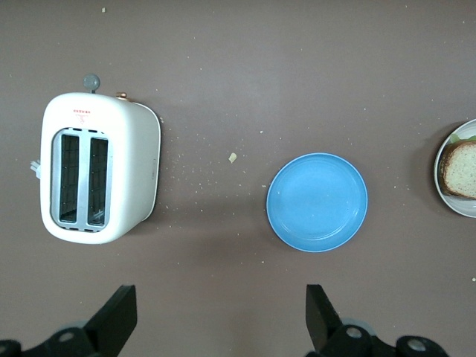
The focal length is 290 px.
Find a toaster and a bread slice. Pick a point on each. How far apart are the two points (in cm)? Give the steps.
Toaster: at (98, 170), depth ≈ 44.2 cm
Bread slice: at (458, 156), depth ≈ 51.5 cm
Gap across the image ≈ 61.3 cm
Depth gap = 51.5 − 44.2 = 7.3 cm
Total distance = √(gap across the image² + depth gap²) = √(61.3² + 7.3²) = 61.7 cm
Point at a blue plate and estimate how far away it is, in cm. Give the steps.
Position in the image: (316, 202)
Opposite edges: (267, 202), (367, 202)
Span in the image = 367 − 267 = 100 px
True span ≈ 19.6 cm
Distance from the camera = focal length × true span ÷ span in the image = 290 × 19.6 ÷ 100 = 56.8 cm
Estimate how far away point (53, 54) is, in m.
0.538
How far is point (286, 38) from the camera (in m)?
0.536
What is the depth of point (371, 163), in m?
0.571
